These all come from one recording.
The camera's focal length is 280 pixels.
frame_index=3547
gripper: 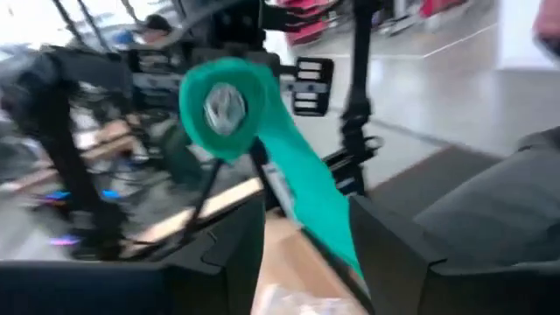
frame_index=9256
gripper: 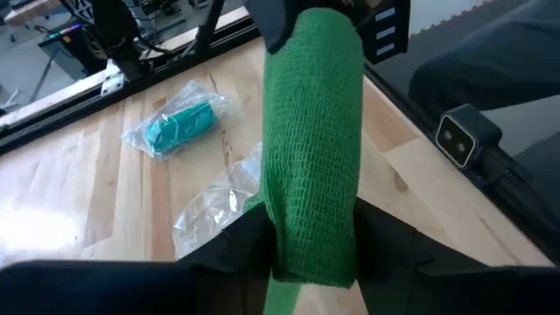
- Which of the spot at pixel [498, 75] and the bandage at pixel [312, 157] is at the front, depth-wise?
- The bandage at pixel [312, 157] is the nearer one.
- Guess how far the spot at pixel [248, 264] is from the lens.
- 6.0 centimeters.
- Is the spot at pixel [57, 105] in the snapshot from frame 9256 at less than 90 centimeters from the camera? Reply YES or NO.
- YES
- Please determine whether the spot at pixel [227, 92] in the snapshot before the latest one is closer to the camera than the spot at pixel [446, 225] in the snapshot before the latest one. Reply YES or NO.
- YES
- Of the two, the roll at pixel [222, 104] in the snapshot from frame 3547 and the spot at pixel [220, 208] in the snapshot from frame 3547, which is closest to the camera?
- I'd say the roll at pixel [222, 104] in the snapshot from frame 3547.
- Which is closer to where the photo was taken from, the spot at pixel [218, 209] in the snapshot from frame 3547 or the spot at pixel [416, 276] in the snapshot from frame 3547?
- That would be the spot at pixel [416, 276] in the snapshot from frame 3547.
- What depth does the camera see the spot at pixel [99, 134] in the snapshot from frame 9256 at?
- The depth is 52.5 centimeters.
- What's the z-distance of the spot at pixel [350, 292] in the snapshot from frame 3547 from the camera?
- About 41.4 centimeters.
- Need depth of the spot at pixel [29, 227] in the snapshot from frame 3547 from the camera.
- Depth: 297.4 centimeters.
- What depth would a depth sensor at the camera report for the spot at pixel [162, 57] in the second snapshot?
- Close to 59.0 centimeters.
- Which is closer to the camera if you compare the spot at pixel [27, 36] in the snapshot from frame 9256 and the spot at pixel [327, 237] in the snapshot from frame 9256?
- The spot at pixel [327, 237] in the snapshot from frame 9256 is closest.
